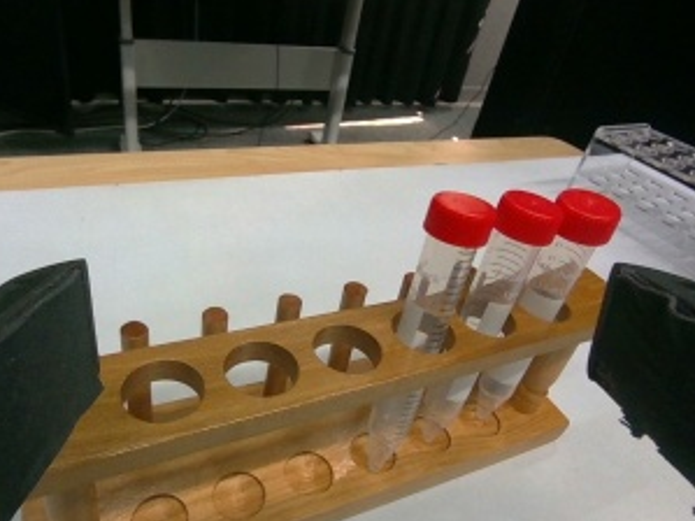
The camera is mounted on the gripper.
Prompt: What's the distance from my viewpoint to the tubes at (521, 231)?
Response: Approximately 17.1 cm.

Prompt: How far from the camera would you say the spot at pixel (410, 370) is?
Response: Estimated at 16.5 cm.

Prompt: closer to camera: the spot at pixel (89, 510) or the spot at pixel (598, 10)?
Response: The spot at pixel (89, 510) is closest.

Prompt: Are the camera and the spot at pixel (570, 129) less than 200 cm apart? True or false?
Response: True.

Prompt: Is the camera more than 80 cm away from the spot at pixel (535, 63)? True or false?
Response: True.

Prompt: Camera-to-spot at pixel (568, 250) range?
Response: That's 18.4 cm.

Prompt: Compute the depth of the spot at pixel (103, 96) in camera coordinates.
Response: Looks like 200.7 cm.

